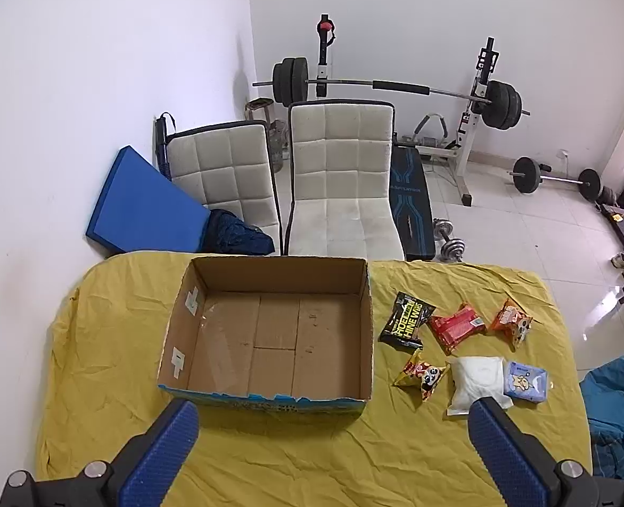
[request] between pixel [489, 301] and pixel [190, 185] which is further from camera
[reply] pixel [190, 185]
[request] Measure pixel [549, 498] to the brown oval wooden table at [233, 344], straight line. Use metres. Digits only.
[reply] Not found.
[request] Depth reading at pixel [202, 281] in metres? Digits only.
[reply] 0.651
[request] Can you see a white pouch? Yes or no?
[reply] Yes.
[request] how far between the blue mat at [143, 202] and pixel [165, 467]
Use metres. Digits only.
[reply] 0.969
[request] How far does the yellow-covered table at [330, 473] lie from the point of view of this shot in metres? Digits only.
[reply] 0.432
